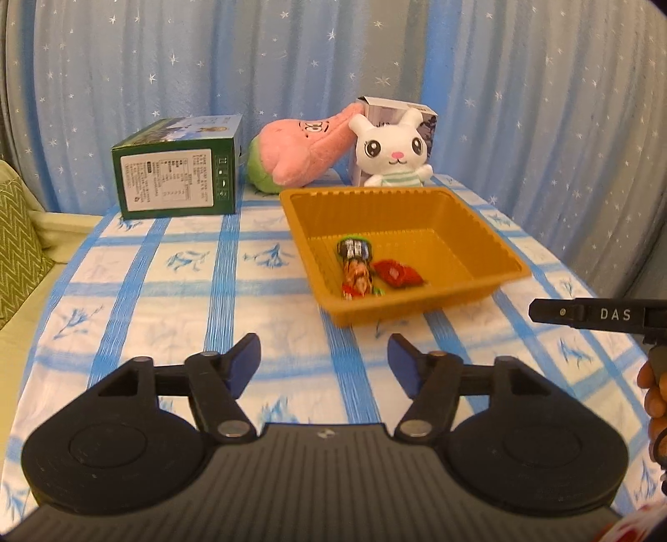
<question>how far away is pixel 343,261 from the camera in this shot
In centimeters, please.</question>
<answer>39.1 centimeters.</answer>
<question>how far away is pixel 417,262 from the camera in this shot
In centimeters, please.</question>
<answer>41.8 centimeters.</answer>
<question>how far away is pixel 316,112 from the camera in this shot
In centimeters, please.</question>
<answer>75.0 centimeters.</answer>
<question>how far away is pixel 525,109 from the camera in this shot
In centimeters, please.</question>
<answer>64.8 centimeters.</answer>
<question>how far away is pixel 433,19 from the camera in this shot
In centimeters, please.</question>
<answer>57.1 centimeters.</answer>
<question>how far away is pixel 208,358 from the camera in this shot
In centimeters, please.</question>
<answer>9.4 centimeters.</answer>
